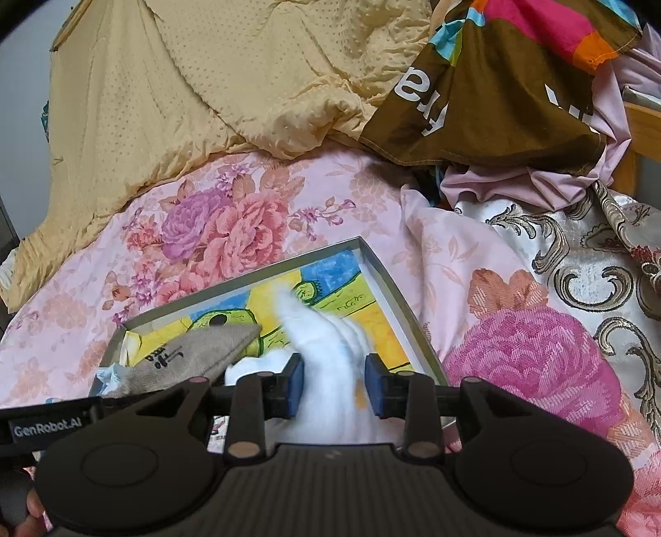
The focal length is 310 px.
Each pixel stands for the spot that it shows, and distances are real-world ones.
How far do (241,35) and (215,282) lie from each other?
24.80 inches

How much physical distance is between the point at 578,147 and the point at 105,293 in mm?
646

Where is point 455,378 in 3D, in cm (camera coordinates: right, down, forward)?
(8.8, 6.7, 20.6)

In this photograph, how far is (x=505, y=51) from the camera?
0.701 ft

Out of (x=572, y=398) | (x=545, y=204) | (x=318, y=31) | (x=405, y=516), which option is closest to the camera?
(x=405, y=516)

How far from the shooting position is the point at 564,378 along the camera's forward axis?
5.81 inches

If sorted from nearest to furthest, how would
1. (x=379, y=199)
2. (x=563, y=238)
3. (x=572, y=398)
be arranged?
1. (x=572, y=398)
2. (x=563, y=238)
3. (x=379, y=199)

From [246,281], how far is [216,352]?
17.7 cm

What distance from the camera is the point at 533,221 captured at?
0.26m

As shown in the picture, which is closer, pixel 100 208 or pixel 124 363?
pixel 124 363

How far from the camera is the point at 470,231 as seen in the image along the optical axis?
0.27 m

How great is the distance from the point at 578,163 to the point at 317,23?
0.65m

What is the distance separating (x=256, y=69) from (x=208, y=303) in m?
0.53

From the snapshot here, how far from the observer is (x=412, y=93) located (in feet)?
1.15

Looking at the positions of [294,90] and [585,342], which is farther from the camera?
[294,90]

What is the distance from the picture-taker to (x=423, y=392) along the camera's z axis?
0.08m

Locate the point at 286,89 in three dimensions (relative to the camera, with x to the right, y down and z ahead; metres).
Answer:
(-0.095, -0.389, 0.508)

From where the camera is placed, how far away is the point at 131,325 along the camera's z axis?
35.8cm

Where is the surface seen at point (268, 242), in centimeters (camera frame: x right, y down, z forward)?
(-9.4, -6.3, 42.5)

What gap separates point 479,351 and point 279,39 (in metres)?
0.76

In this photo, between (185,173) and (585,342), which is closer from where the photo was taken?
(585,342)

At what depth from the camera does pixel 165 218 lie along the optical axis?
18.39 inches

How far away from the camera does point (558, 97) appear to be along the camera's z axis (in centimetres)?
21.1
